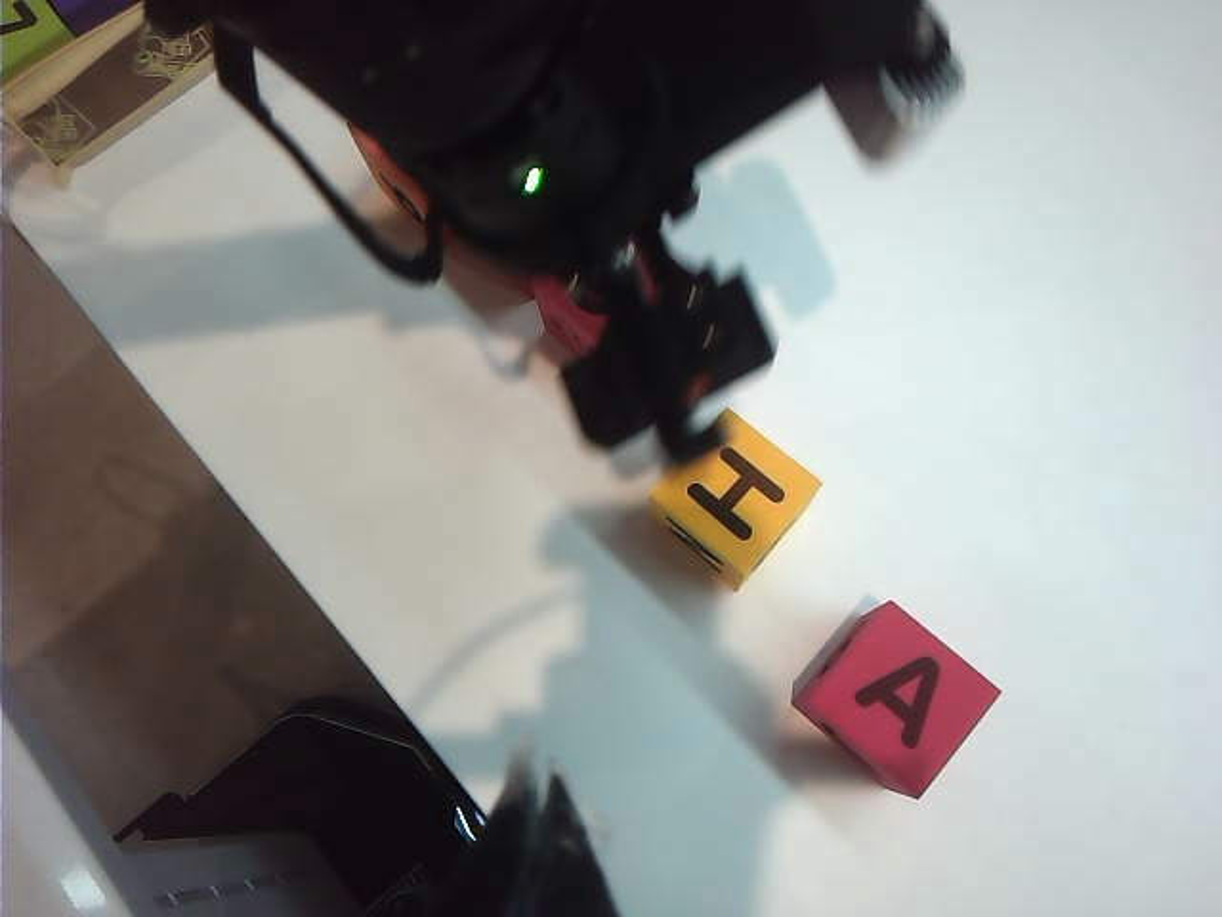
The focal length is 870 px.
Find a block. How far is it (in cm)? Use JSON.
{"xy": [892, 692], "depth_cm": 32.2}
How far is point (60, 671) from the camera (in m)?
1.147
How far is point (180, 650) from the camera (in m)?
1.145
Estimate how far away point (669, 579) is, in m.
0.388
